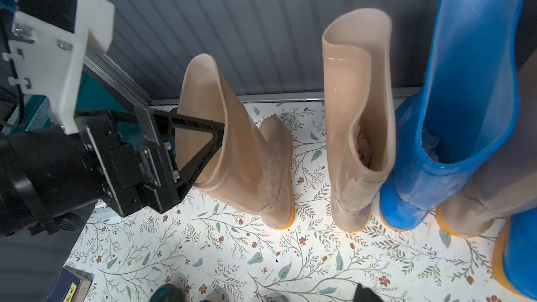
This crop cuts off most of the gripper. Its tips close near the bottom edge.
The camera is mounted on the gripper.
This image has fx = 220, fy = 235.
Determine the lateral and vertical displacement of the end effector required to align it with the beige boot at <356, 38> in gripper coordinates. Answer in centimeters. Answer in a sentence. Go 7.4 centimetres right and 10.3 centimetres up.
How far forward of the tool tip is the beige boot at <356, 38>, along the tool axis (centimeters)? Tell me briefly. Approx. 16.5 centimetres.
